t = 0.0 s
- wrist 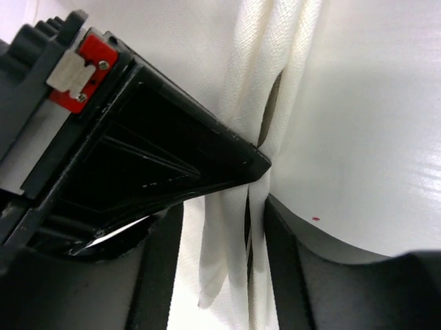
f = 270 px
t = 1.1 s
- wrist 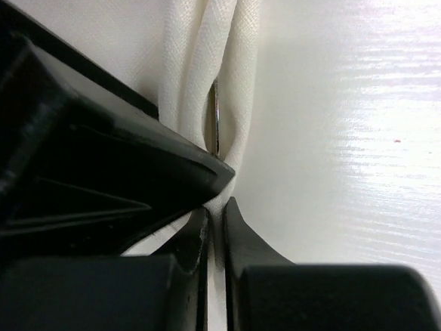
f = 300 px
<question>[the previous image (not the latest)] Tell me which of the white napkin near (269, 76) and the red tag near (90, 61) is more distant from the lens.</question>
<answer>the white napkin</answer>
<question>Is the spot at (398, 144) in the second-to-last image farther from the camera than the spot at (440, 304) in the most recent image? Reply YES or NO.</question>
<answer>NO</answer>
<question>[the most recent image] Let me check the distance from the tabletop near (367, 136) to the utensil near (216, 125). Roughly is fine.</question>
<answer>approximately 6 cm</answer>
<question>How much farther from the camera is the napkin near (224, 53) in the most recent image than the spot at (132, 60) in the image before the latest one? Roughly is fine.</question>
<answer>5 cm</answer>
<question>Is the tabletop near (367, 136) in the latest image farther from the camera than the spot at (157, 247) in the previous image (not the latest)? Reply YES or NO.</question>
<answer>YES</answer>
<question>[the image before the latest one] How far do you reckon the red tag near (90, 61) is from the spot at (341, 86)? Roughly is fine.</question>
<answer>approximately 10 cm</answer>
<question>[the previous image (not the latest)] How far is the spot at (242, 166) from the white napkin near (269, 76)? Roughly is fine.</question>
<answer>approximately 4 cm</answer>
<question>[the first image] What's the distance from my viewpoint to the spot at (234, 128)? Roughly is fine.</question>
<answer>approximately 13 cm</answer>
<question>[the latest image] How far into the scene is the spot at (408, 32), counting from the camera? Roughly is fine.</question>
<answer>approximately 11 cm</answer>
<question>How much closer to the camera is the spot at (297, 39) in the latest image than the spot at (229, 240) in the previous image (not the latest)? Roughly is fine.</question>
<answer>4 cm</answer>
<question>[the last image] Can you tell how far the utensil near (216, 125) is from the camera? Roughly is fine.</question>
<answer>approximately 13 cm</answer>
